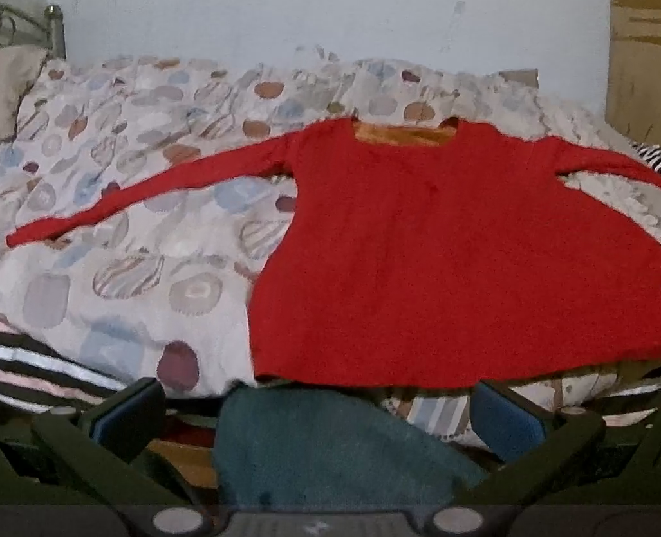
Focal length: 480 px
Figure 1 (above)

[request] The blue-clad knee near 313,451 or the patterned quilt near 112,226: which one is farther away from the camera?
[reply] the patterned quilt
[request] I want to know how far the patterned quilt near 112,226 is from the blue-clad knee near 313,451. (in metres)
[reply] 0.395 m
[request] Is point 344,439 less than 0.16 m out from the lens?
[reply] no
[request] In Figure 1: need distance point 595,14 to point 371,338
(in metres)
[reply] 1.812 m
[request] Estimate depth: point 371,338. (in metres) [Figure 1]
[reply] 0.327 m
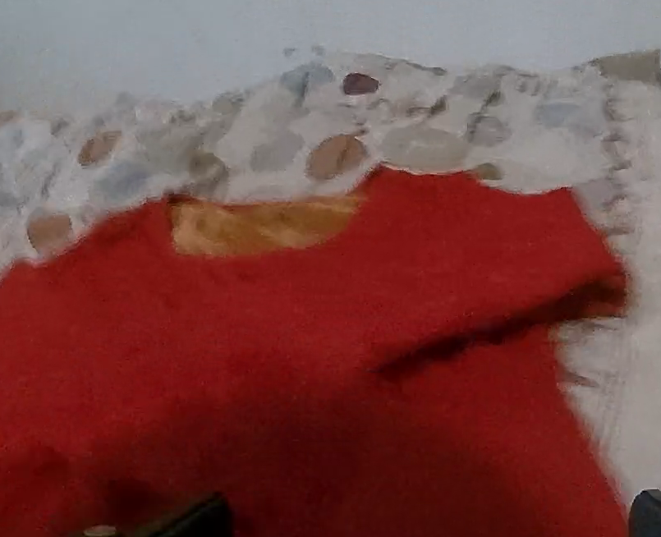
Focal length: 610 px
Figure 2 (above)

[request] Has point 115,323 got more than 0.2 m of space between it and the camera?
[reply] yes
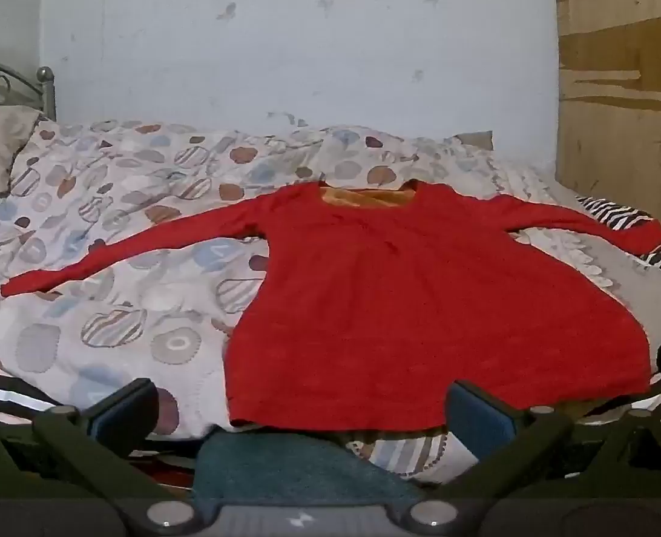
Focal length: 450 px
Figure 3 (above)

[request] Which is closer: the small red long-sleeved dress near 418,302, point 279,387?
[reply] point 279,387
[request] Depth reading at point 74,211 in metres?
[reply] 0.732 m
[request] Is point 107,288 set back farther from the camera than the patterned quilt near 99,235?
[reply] no
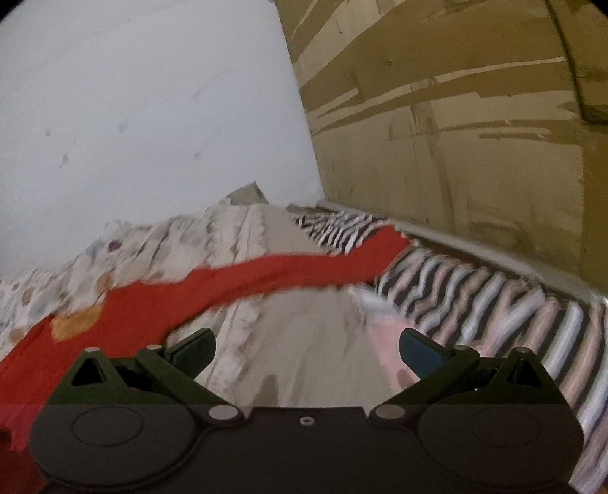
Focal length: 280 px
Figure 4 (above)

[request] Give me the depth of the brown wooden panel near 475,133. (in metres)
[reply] 0.470 m
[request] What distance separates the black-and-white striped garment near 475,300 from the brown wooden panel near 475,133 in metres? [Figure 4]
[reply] 0.403 m
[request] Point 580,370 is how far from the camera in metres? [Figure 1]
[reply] 0.307 m
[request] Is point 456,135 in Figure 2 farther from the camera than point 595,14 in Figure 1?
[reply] no
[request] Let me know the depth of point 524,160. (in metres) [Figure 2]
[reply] 0.530 m
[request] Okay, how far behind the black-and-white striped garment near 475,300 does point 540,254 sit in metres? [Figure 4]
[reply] 0.138 m
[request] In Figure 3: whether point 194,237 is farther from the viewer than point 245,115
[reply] no
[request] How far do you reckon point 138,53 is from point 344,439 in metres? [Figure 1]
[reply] 1.955 m
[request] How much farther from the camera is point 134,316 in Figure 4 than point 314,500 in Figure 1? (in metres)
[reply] 0.119 m
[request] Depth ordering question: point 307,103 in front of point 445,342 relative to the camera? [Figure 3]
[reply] no
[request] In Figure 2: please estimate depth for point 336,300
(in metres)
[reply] 0.322 m
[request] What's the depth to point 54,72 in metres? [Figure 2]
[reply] 1.713 m
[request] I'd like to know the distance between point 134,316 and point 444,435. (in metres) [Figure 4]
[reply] 0.426 m
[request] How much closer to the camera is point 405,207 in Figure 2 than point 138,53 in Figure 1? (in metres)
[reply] 1.320 m
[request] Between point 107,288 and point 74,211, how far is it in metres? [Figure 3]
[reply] 0.310 m
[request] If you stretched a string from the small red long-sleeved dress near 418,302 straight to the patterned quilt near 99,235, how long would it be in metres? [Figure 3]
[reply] 0.534 m
